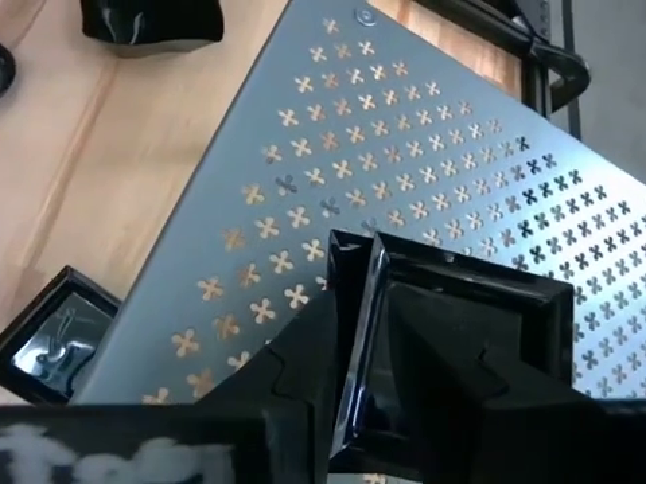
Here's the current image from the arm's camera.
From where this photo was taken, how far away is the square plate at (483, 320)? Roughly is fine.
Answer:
13 centimeters
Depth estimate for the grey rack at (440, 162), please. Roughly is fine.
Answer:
17 centimeters
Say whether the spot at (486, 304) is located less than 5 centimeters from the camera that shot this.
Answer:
nope
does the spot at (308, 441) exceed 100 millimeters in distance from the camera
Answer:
nope
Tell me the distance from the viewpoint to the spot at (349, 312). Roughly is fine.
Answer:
12 centimeters
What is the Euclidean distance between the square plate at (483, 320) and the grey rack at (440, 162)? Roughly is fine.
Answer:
7 centimeters
